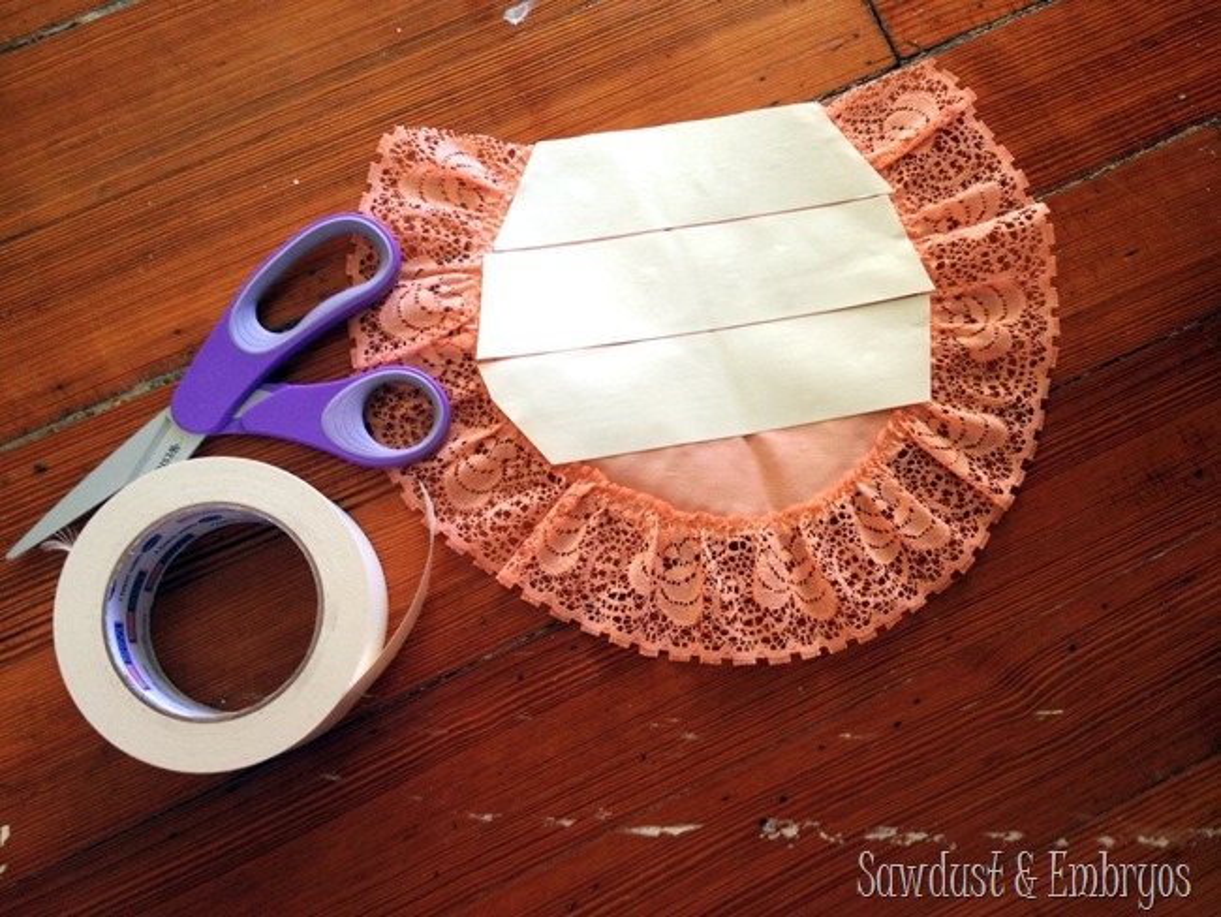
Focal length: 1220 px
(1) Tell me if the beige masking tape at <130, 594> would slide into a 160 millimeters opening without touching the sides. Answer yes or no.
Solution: Yes.
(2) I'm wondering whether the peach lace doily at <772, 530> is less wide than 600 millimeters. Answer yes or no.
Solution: Yes.
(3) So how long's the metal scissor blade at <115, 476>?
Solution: 93 millimeters.
